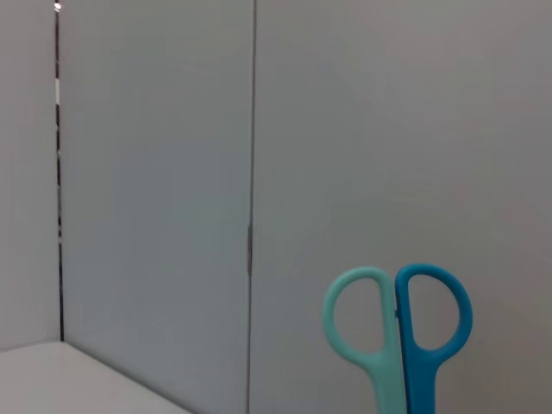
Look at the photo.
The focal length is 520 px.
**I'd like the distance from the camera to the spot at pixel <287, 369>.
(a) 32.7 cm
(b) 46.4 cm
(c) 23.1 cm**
(b)

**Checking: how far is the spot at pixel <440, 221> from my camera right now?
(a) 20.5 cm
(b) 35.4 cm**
(b)

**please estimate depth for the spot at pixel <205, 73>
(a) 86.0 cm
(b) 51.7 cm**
(b)

